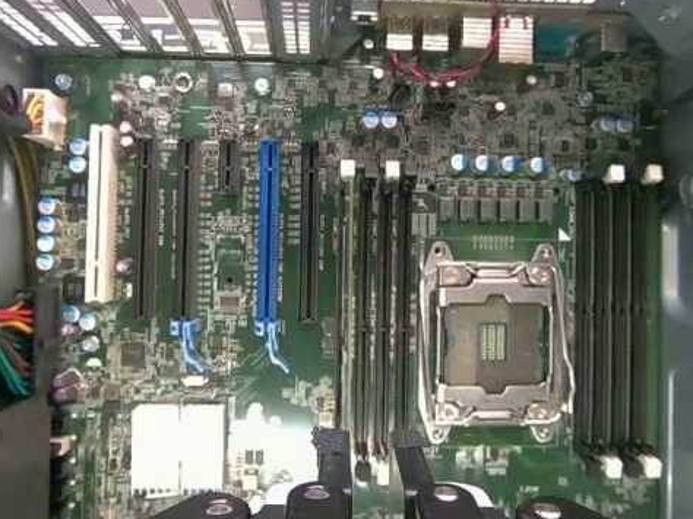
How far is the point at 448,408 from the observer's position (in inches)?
11.74

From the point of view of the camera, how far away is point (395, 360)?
300mm

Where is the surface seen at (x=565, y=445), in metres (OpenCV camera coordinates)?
(0.115, 0.098, 0.308)

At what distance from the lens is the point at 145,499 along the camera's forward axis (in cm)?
29.2

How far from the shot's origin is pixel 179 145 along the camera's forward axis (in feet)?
0.94

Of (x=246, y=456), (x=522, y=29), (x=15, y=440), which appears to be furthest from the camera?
(x=246, y=456)

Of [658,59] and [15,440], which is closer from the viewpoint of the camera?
[15,440]

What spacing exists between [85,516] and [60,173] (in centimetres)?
17.4

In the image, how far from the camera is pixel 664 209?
307mm

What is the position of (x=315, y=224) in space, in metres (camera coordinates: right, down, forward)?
(-0.016, -0.018, 0.295)

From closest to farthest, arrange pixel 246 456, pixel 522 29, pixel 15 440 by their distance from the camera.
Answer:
1. pixel 15 440
2. pixel 522 29
3. pixel 246 456

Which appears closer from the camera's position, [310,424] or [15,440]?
[15,440]

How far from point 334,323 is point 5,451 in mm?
153

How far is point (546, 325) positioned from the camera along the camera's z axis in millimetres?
303

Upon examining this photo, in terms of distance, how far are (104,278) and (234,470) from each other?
4.57 inches

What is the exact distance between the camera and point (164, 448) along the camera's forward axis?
0.941 ft

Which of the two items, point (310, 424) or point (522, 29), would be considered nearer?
point (522, 29)

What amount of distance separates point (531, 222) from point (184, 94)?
19.3cm

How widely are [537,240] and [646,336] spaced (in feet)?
0.26

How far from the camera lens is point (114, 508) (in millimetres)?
292

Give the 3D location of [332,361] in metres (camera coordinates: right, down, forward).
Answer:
(-0.007, 0.052, 0.299)

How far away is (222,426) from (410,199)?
14.8cm

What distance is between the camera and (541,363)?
0.996ft
